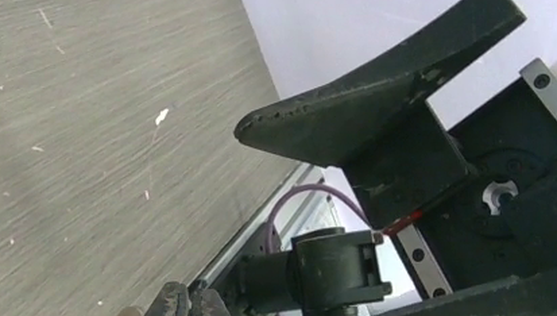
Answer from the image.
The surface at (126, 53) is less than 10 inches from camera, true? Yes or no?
no

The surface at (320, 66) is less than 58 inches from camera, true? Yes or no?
yes

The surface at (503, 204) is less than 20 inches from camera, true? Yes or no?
yes

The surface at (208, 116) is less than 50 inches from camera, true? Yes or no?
yes

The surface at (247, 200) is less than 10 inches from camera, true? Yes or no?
no

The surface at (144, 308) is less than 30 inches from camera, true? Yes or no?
yes

